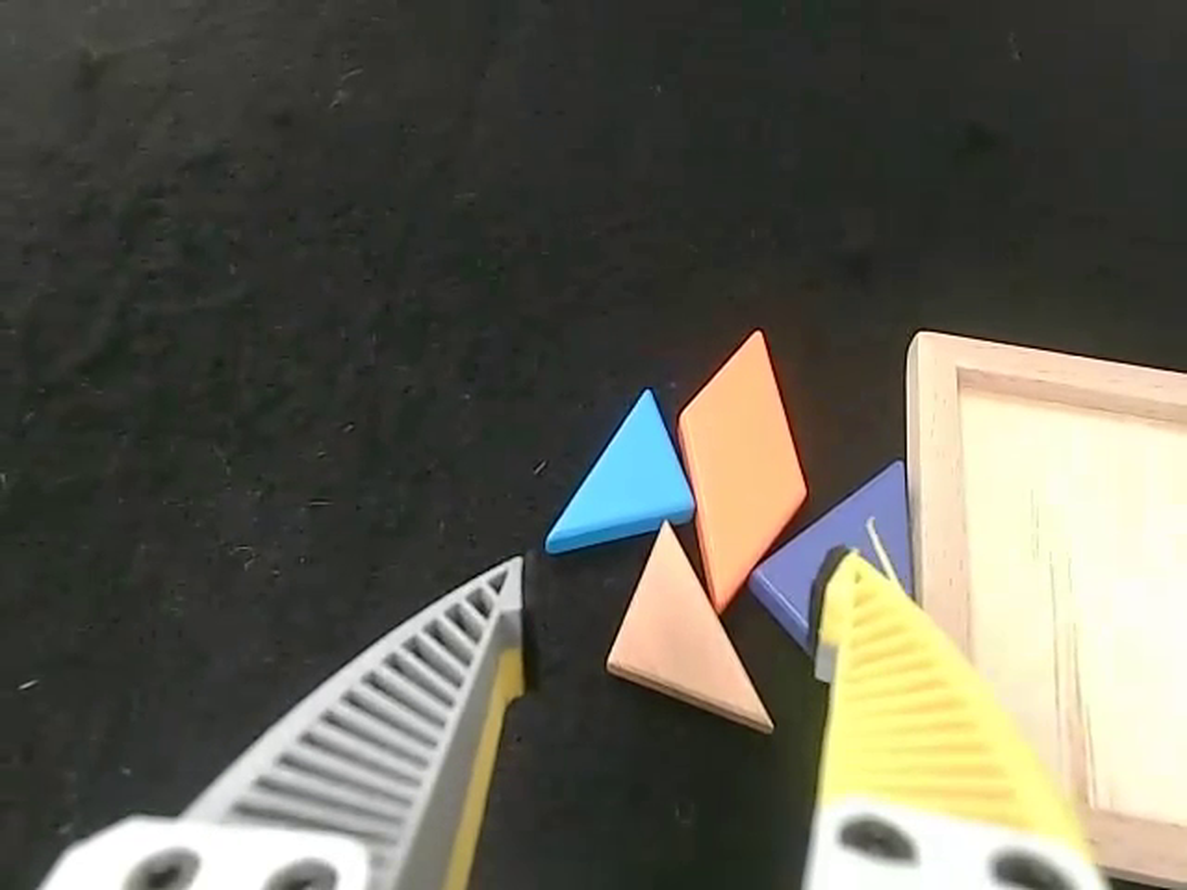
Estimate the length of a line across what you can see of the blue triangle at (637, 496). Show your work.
Physical size ≈ 2.3 cm
Edges: (592, 466), (680, 524)
Size in pixels = √((680 - 592)² + (524 - 466)²) = 105 px
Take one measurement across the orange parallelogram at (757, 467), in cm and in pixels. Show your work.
Physical size ≈ 2.5 cm
Edges: (690, 481), (797, 460)
Size in pixels = √((797 - 690)² + (481 - 460)²) = 109 px
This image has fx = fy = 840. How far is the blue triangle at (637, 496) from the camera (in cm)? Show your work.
Depth = focal length · physical size / size in pixels = 840 · 2.3 / 105 = 18.4 cm
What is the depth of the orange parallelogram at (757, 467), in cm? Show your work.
Depth = focal length · physical size / size in pixels = 840 · 2.5 / 109 = 19.3 cm
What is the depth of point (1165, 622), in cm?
18.3
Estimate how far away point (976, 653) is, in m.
0.173
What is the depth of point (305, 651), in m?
0.177
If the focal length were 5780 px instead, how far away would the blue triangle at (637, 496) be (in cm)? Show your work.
Depth = focal length · physical size / size in pixels = 5780 · 2.3 / 105 = 126.6 cm
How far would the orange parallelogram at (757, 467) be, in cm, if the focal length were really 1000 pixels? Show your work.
Depth = focal length · physical size / size in pixels = 1000 · 2.5 / 109 = 22.9 cm
